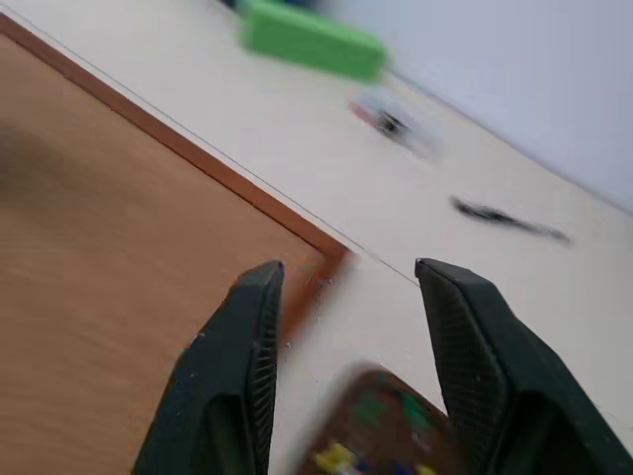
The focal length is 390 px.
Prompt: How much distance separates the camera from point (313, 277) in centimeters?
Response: 24.2 cm

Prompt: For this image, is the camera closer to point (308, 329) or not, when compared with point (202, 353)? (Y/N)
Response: N

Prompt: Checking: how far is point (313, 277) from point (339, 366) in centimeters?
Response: 5.5 cm

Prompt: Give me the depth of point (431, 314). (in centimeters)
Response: 9.4 cm

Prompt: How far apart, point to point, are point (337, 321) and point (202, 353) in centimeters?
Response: 18.2 cm

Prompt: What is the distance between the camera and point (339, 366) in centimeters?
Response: 21.8 cm

